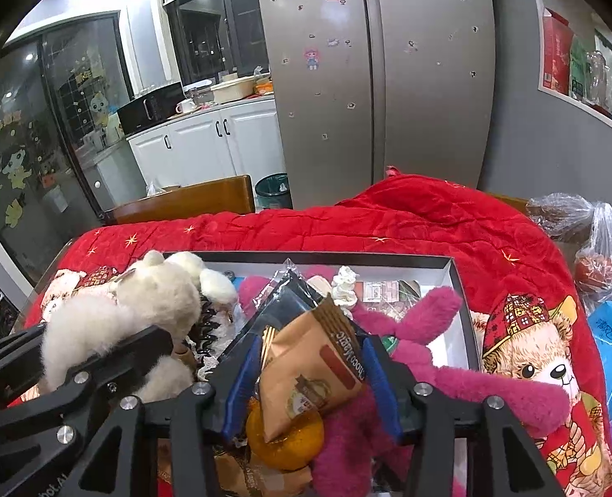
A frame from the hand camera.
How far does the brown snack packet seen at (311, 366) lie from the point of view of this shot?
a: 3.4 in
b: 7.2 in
a
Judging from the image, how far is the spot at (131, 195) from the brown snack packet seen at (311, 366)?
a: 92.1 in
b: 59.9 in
a
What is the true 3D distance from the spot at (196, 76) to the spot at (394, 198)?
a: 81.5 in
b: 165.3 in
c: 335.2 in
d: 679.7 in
a
